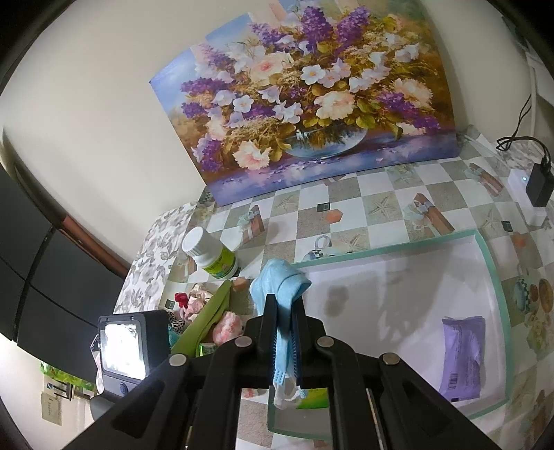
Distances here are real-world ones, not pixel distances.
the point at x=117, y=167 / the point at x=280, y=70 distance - 67.7 centimetres
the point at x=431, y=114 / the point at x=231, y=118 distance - 40.2 centimetres
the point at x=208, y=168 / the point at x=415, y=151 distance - 46.3 centimetres
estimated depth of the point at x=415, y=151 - 33.3 centimetres
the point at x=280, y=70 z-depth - 29.3 centimetres
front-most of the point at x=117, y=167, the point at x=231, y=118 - the point at x=231, y=118
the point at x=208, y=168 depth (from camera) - 47.2 centimetres
